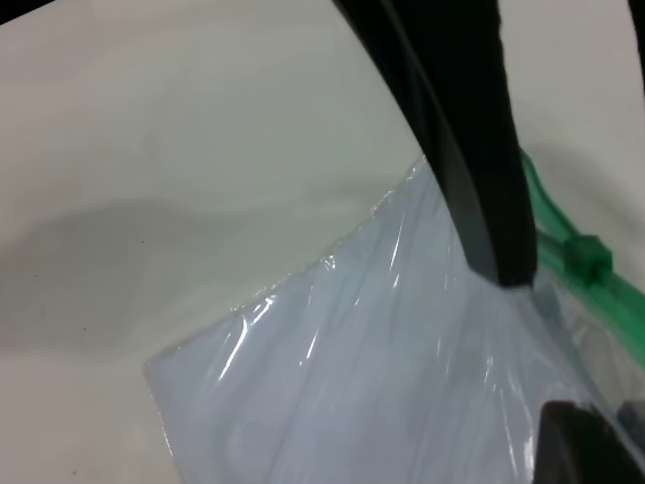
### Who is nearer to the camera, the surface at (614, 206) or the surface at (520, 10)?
The surface at (614, 206)

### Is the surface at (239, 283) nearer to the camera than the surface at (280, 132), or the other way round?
The surface at (239, 283)

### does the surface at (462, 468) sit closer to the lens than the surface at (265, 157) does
Yes

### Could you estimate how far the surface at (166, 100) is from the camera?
535 millimetres

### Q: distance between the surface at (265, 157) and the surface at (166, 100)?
123 millimetres

